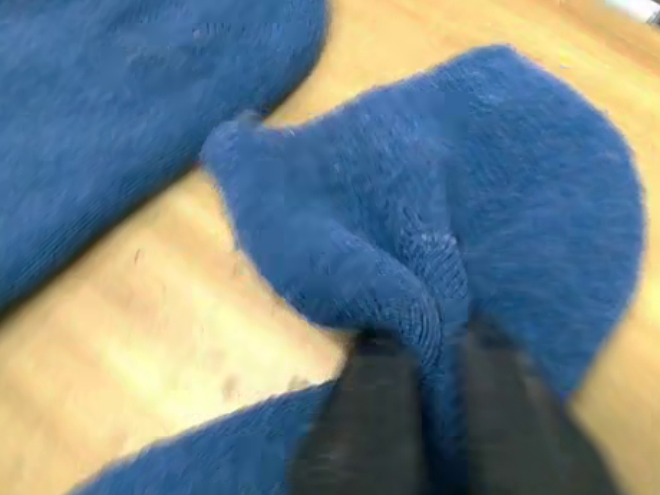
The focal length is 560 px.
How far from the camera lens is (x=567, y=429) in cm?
6.8

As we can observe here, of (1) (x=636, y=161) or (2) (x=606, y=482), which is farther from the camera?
(1) (x=636, y=161)

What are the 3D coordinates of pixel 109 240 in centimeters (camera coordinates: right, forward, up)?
(-4.6, 12.1, 0.1)

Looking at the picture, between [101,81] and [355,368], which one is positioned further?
[101,81]

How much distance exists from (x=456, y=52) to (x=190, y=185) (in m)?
0.070

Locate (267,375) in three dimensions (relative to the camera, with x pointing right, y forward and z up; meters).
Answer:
(-0.011, 0.103, -0.023)

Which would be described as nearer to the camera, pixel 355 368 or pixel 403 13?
pixel 355 368

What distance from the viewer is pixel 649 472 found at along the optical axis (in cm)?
8.9

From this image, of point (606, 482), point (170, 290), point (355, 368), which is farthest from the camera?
point (170, 290)

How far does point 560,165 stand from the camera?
0.353 feet

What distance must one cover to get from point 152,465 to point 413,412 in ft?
0.158

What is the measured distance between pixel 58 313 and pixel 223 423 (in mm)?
44

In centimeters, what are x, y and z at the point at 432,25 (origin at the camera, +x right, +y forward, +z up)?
(2.5, 13.8, 5.5)

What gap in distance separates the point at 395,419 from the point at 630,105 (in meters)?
0.096

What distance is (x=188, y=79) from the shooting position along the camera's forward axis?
0.128 metres

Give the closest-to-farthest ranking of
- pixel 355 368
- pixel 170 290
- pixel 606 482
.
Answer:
pixel 606 482 < pixel 355 368 < pixel 170 290

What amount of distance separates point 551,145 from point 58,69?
0.358 feet

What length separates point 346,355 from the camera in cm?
9.4

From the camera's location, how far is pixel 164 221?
4.76 inches

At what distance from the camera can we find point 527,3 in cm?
13.7

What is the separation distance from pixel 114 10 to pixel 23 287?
0.068m

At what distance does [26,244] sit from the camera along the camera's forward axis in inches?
4.60

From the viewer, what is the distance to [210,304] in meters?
0.111
